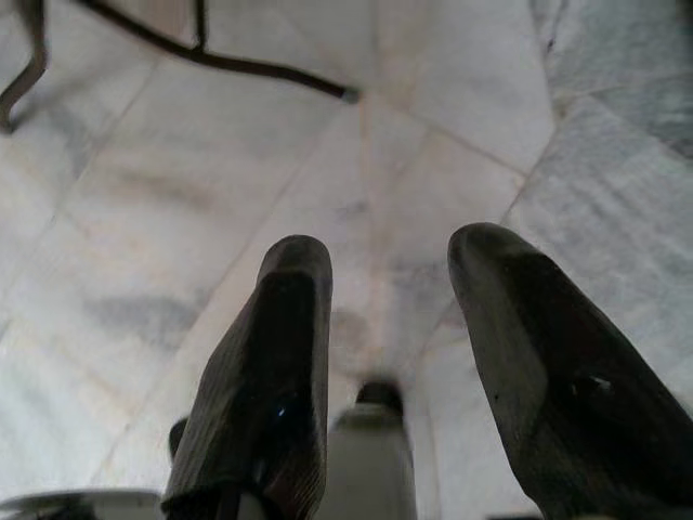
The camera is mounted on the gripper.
The point at <644, 204> is how far from the camera?
Answer: 64.0 centimetres
Measure the straight-line distance from the point at <355, 308> to the point at <143, 180>.
Answer: 41.5 centimetres
Say which is nearer to the lens: the point at <8, 129> or the point at <531, 159>.
Answer: the point at <531, 159>
Find the depth of the point at <143, 180>.
Answer: 72.7 centimetres
Depth of the point at <616, 206> from the viewer?
Answer: 64.3 centimetres
